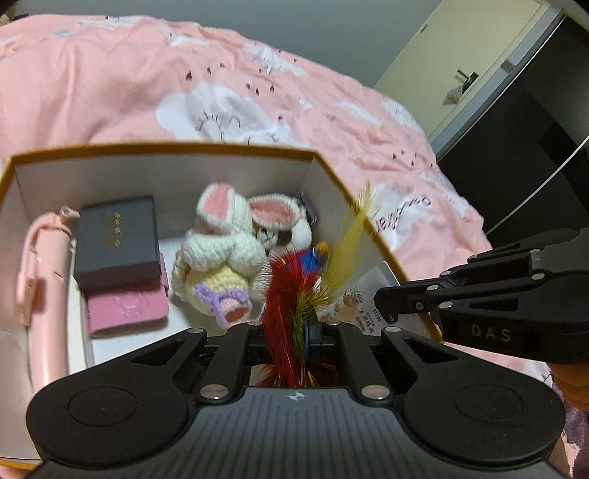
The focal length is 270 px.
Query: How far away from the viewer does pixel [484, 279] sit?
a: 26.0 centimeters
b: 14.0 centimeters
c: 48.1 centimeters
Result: b: 14.0 centimeters
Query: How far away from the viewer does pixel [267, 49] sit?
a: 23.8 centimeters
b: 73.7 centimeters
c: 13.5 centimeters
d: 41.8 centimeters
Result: b: 73.7 centimeters
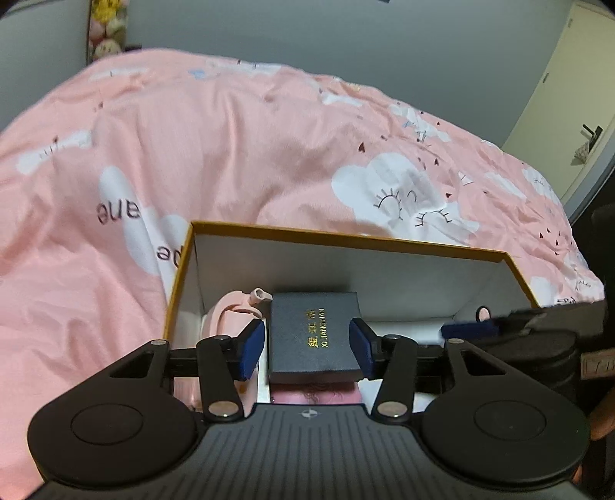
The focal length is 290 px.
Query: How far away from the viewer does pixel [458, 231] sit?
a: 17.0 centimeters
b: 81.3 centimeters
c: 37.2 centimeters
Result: c: 37.2 centimeters
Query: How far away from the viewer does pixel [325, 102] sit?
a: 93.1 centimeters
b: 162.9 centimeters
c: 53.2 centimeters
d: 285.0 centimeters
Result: c: 53.2 centimeters
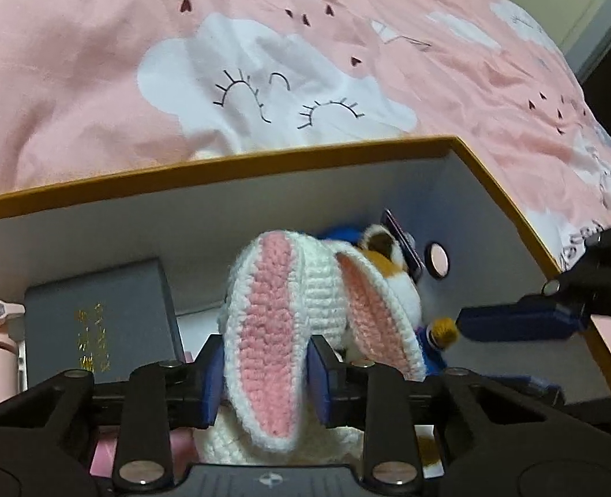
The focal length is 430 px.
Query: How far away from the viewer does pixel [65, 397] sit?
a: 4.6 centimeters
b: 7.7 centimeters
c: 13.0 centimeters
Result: b: 7.7 centimeters
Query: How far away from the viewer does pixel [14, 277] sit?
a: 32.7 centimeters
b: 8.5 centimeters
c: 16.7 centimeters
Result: c: 16.7 centimeters
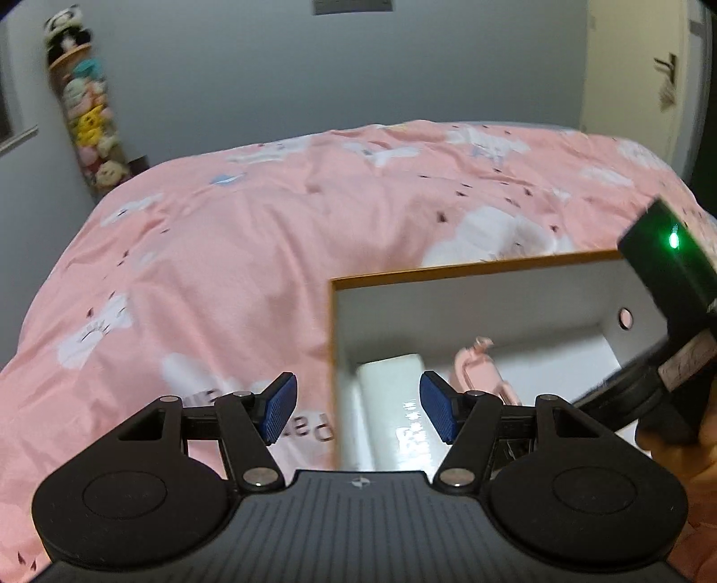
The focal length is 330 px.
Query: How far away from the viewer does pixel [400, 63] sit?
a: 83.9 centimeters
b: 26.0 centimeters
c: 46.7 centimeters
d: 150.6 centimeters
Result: d: 150.6 centimeters
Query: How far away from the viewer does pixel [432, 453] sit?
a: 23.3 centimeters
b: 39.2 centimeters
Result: a: 23.3 centimeters
